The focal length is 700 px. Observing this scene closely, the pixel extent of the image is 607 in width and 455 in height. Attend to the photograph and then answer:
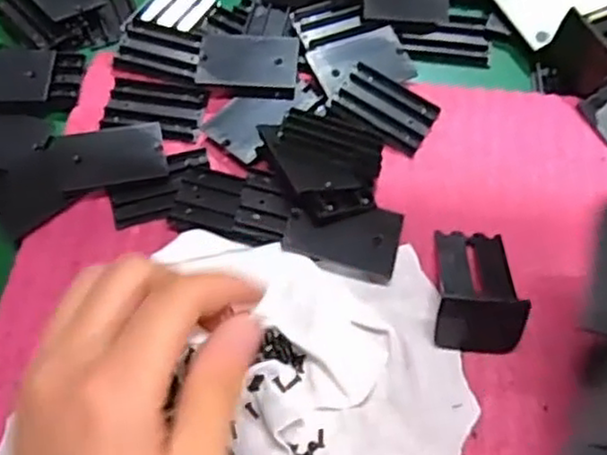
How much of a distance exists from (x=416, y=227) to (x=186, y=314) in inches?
6.41

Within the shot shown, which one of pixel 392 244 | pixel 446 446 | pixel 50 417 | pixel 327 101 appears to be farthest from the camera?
pixel 327 101

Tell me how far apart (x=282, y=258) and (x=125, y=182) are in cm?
9.7

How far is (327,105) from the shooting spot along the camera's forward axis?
380mm

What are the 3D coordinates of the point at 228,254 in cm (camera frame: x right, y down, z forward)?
(-3.7, 1.3, 34.0)

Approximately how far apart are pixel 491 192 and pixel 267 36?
0.154m

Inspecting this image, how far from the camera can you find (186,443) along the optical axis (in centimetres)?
22.1

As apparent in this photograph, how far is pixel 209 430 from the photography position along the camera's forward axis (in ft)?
0.747

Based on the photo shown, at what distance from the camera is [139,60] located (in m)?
0.402

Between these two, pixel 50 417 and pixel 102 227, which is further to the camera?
pixel 102 227

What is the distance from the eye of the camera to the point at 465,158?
1.245 ft

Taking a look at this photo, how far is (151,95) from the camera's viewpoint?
392 mm

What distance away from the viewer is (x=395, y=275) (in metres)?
0.345

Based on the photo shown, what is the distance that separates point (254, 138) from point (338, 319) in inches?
4.36

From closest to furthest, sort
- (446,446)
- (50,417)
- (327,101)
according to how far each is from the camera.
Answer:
(50,417) < (446,446) < (327,101)

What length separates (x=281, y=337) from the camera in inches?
12.77

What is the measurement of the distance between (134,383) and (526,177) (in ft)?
0.809

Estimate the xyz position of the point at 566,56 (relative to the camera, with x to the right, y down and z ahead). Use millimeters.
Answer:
(146, -95, 392)

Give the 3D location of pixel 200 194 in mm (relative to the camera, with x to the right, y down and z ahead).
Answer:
(-52, -17, 355)

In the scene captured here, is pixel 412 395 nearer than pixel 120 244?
Yes

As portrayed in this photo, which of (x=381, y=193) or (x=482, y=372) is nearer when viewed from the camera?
(x=482, y=372)

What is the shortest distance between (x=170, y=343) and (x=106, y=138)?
0.592 feet

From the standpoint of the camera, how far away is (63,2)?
1.353 feet
